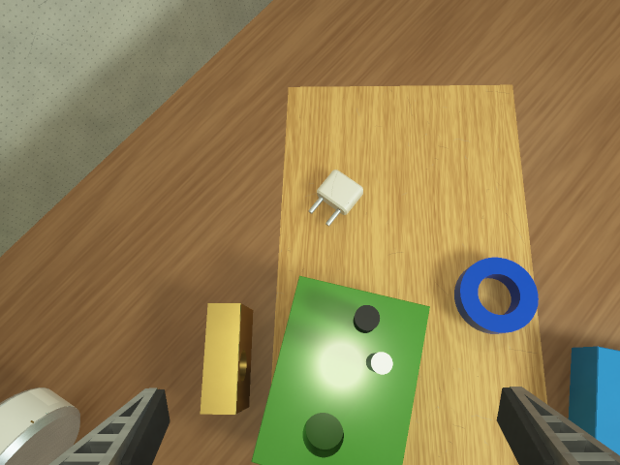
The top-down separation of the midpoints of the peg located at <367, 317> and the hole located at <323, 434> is 0.079 metres.
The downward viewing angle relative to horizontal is 73°.
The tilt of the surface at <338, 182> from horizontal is 0°.
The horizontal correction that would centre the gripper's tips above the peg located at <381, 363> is 0.027 metres.
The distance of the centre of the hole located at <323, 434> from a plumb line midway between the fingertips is 0.038 metres.
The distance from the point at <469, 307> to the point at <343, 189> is 0.140 metres.
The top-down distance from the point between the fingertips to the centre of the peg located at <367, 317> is 0.041 metres.
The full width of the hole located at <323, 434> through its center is 0.027 metres.
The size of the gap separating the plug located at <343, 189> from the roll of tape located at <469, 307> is 0.107 metres.
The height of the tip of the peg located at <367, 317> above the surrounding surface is 0.029 metres.
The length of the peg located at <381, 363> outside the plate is 0.052 metres.
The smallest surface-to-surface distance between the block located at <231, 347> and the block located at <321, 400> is 0.020 metres.
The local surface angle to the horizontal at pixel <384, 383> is 0°.
